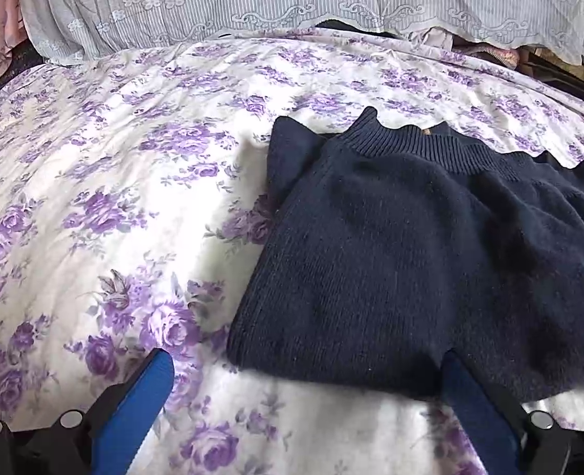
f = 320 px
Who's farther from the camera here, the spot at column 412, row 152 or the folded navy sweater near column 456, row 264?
The spot at column 412, row 152.
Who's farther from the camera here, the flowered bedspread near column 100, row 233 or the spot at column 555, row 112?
The spot at column 555, row 112.
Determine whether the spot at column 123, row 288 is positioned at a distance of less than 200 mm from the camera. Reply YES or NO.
YES.
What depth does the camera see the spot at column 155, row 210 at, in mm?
176 mm.
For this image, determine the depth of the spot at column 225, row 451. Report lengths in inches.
3.8 in.
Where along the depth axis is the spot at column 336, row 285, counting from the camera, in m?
0.143 m.
